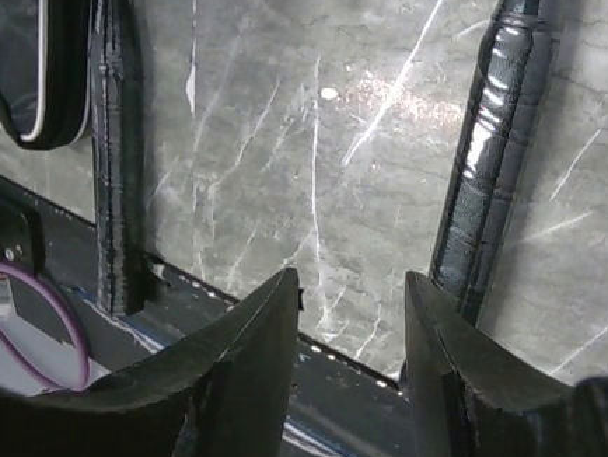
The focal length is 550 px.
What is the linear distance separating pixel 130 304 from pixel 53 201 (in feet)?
0.358

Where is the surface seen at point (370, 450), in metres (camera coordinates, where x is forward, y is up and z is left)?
(0.302, -0.122, -0.037)

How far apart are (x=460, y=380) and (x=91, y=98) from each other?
1.029 ft

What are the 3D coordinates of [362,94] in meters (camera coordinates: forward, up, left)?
(0.235, 0.058, -0.025)

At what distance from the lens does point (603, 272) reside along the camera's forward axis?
0.647 ft

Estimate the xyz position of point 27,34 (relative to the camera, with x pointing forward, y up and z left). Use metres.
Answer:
(0.314, 0.106, 0.149)

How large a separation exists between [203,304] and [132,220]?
6.7 cm

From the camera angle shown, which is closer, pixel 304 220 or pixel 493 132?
pixel 493 132

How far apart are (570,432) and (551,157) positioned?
18.1 centimetres

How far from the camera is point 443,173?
0.225 metres

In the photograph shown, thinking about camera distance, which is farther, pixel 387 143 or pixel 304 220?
pixel 304 220

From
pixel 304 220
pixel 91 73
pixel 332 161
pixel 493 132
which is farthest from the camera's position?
pixel 91 73

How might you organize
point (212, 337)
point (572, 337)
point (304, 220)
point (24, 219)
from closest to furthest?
point (212, 337), point (572, 337), point (304, 220), point (24, 219)

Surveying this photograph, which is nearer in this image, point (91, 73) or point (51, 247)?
point (91, 73)

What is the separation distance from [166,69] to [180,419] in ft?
0.878

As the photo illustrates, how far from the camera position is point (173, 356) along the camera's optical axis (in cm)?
9.1

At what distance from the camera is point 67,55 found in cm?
31.3

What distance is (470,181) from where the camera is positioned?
195 mm

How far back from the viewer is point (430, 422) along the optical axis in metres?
0.087

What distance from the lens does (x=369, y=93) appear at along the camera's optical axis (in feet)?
0.765

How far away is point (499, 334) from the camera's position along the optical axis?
233mm

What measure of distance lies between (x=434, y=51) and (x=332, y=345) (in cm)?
16.2

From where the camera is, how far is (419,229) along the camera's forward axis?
0.240 metres
